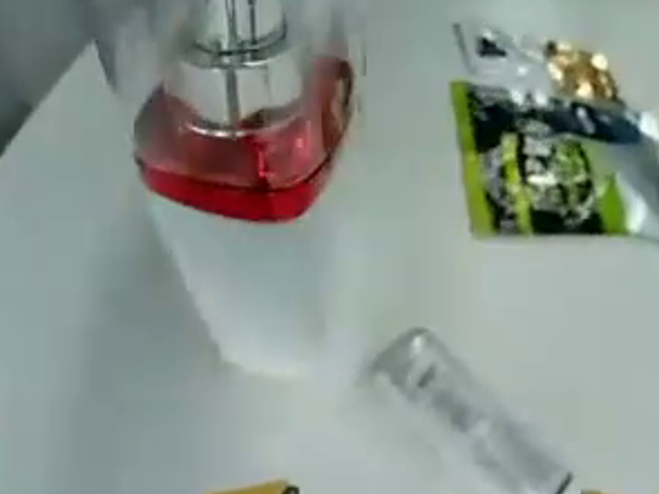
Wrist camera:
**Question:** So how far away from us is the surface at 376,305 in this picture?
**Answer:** Its depth is about 0.204 meters.

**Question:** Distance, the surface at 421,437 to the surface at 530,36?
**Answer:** About 0.311 meters.

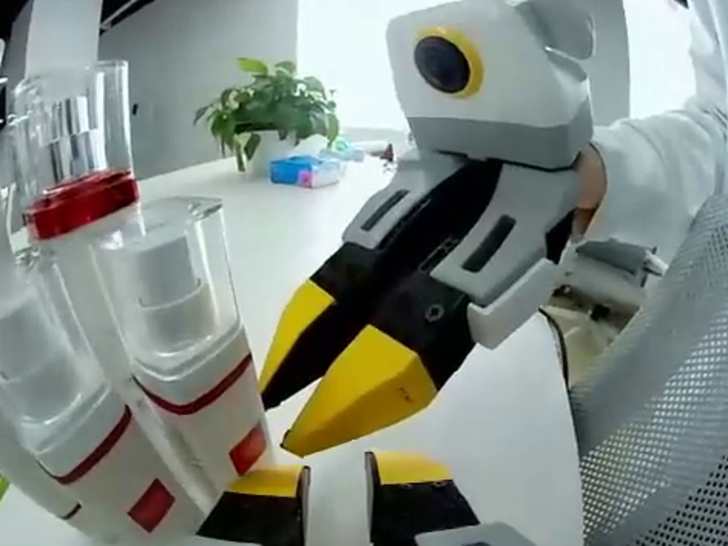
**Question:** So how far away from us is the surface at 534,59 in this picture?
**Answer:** Its depth is about 0.078 meters.

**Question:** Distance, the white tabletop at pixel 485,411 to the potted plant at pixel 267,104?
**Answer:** About 0.804 meters.

